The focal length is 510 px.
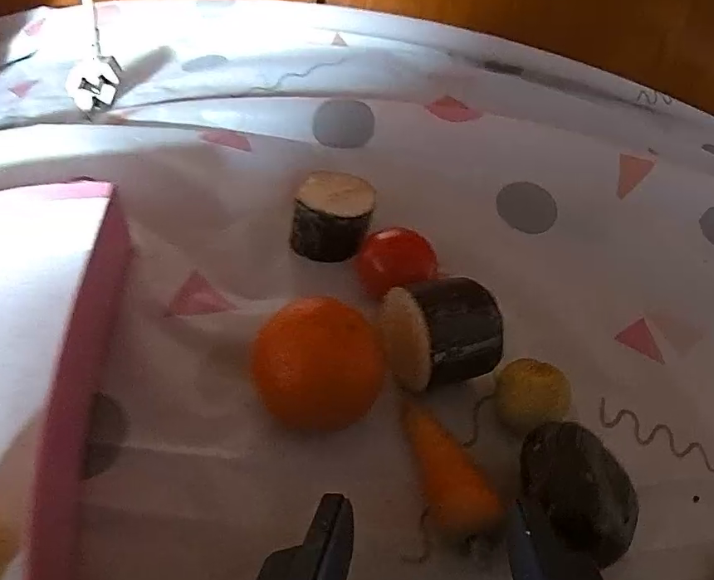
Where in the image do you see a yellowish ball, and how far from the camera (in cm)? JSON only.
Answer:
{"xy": [534, 392], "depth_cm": 15.2}

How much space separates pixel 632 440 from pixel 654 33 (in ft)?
1.144

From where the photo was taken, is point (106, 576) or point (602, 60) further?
point (602, 60)

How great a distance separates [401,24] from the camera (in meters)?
0.341

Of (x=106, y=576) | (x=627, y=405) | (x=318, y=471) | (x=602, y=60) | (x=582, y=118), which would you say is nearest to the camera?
(x=106, y=576)

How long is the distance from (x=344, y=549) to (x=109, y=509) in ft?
0.246

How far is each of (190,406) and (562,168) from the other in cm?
21.7

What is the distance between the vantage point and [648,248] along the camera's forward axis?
0.242 m

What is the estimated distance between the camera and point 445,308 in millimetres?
153

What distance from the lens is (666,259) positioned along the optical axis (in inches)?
9.43

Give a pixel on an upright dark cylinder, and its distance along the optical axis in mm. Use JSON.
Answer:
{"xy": [333, 217], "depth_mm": 189}

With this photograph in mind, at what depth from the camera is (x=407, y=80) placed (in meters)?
0.313

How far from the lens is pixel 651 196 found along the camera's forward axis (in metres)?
0.258

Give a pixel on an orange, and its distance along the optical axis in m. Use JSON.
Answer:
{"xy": [318, 363], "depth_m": 0.137}

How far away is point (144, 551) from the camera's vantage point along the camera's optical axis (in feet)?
0.389

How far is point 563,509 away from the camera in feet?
0.389

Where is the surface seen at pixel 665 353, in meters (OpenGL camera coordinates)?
(0.137, -0.025, -0.197)

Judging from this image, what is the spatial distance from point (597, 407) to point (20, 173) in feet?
0.946

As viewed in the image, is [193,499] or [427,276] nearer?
[193,499]

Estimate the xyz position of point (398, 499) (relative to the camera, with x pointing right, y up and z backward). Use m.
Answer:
(0.011, -0.061, -0.140)

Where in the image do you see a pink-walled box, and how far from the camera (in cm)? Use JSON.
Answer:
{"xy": [80, 367], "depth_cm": 14.1}

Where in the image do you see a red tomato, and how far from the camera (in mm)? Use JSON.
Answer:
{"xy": [397, 259], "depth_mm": 183}
